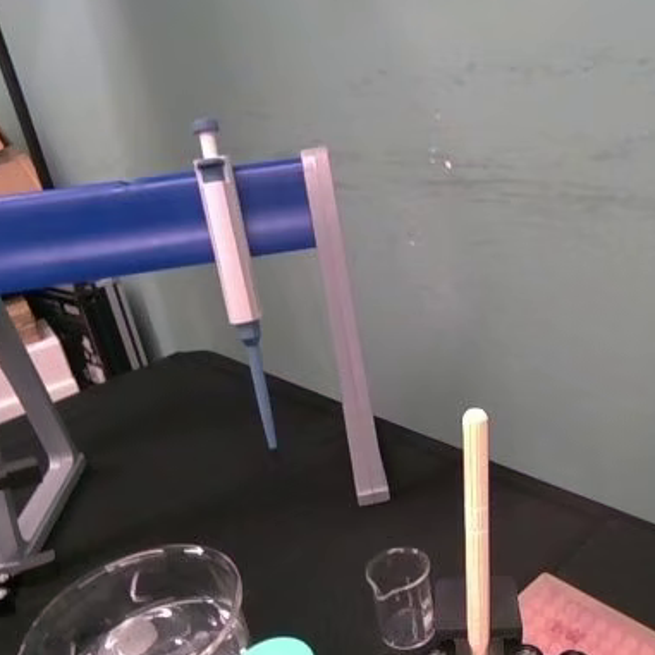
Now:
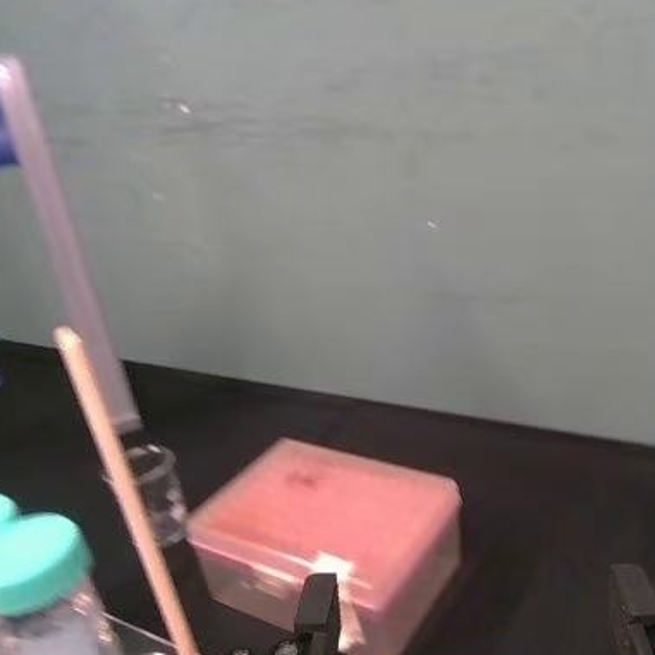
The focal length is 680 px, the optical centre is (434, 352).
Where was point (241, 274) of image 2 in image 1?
[482, 325]
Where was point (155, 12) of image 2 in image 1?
[434, 74]
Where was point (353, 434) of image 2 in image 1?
[601, 550]
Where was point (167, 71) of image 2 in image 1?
[437, 128]
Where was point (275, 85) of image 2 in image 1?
[543, 149]
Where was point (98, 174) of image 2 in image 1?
[361, 217]
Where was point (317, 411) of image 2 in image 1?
[563, 514]
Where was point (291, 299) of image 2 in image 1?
[529, 357]
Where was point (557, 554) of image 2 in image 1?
out of view
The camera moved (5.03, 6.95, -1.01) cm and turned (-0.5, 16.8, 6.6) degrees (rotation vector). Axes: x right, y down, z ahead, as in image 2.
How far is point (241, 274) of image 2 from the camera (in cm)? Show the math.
Match in image 1: (482, 325)
Lens distortion: small
With the camera's turn undone = (482, 325) rotated by (0.5, -16.8, -6.6) degrees = (276, 325)
Parallax in y = 325 − 274 = 51 px
Pixels from centre = 325 − 352 = -27 px
Depth = (focal length × move down − pixels from centre × move ahead) / parallax = (680 × 6.95 − (-27) × (-1.01)) / 51 = (4726 − 27.27) / 51 = 4698.73 / 51 = 92.1 cm
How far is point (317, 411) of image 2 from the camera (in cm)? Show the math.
Match in image 1: (563, 514)
Lens distortion: small
With the camera's turn undone = (563, 514) rotated by (0.5, -16.8, -6.6) degrees = (379, 501)
Parallax in y = 501 − 411 = 90 px
Pixels from centre = 501 − 352 = 149 px
Depth = (focal length × move down − pixels from centre × move ahead) / parallax = (680 × 6.95 − 149 × (-1.01)) / 90 = (4726 − (-150.49)) / 90 = 4876.49 / 90 = 54.2 cm
